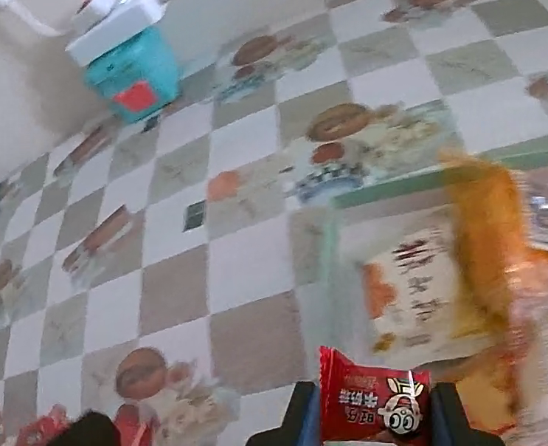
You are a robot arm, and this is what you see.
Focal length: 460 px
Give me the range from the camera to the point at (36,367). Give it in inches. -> ~14.6 inches
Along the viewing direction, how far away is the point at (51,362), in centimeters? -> ~36.4 centimeters
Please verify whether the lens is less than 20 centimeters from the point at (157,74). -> No
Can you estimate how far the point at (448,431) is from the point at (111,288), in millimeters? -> ~340 millimeters
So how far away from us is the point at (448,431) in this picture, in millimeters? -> ~82 millimeters
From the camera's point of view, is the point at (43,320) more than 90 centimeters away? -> No
